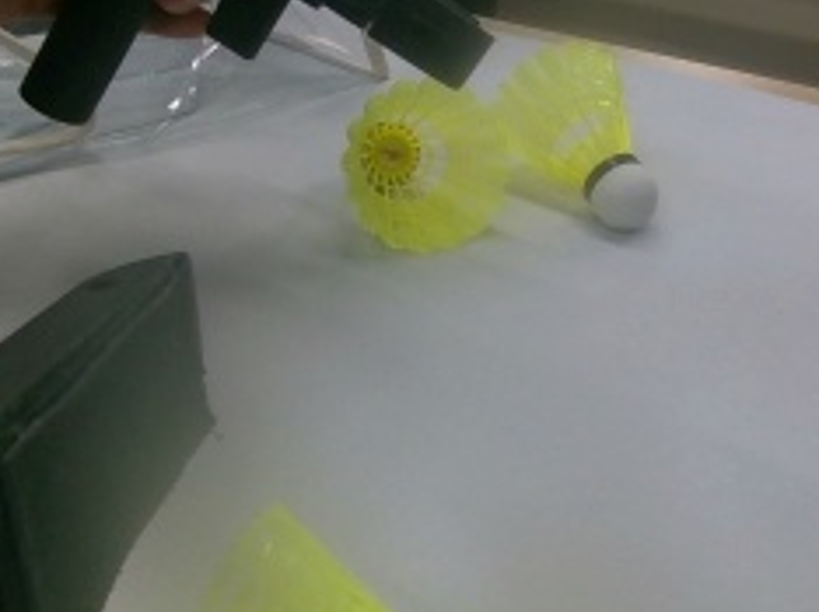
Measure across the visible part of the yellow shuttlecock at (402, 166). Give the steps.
Real size ≈ 6.3 cm
Opposite edges: (344, 166), (505, 166)
Apparent size = 505 − 344 = 161 px
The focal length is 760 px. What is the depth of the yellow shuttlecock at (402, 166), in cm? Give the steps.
Distance = focal length × real size ÷ apparent size = 760 × 6.3 ÷ 161 = 29.7 cm
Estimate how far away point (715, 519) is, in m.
0.179
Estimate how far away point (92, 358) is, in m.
0.067
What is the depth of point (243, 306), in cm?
25.6
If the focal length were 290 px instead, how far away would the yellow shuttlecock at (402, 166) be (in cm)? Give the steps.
Distance = focal length × real size ÷ apparent size = 290 × 6.3 ÷ 161 = 11.3 cm
